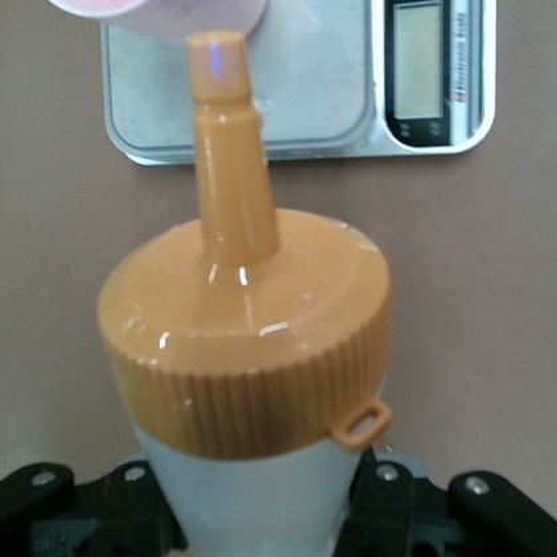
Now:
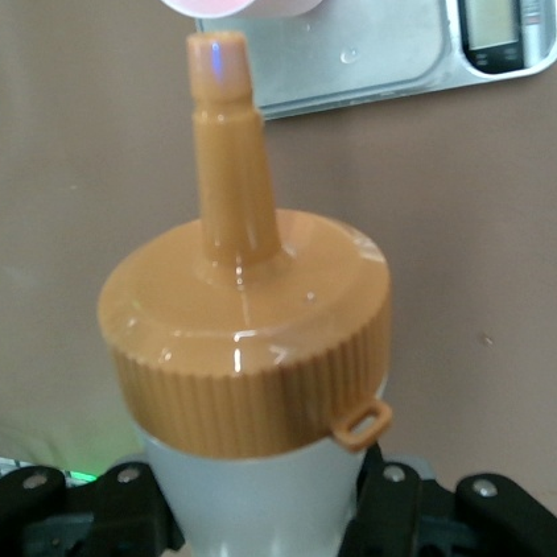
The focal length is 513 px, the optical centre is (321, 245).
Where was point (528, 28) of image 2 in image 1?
[455, 104]
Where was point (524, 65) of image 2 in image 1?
[449, 142]
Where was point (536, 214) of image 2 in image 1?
[450, 305]
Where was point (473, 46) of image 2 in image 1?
[396, 115]
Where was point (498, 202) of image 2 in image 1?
[410, 287]
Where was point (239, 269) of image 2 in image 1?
moved
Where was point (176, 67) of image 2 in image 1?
[79, 95]
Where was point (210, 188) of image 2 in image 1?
moved
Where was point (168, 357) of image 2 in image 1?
moved
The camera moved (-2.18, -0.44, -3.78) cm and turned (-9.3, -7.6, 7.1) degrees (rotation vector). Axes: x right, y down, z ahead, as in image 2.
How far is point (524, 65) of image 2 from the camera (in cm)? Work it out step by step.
Same point in image 1: (449, 142)
Lens distortion: small
Without the rotation = (449, 142) rotated by (9.3, 7.6, -7.1) degrees = (512, 24)
Shift in y = 24 - 65 = -41 px
Pixels from centre = 24 - 245 = -221 px
Depth = (focal length × move down - pixels from centre × move ahead) / shift = (513 × (-0.44) - (-221) × (-3.78)) / (-41) = (-225.72 - 835.38) / (-41) = -1061.1 / (-41) = 25.9 cm
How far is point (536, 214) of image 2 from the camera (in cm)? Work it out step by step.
Same point in image 1: (450, 305)
Lens distortion: small
Without the rotation = (450, 305) rotated by (9.3, 7.6, -7.1) degrees = (526, 201)
Shift in y = 201 - 214 = -13 px
Pixels from centre = 201 - 245 = -44 px
Depth = (focal length × move down - pixels from centre × move ahead) / shift = (513 × (-0.44) - (-44) × (-3.78)) / (-13) = (-225.72 - 166.32) / (-13) = -392.04 / (-13) = 30.2 cm
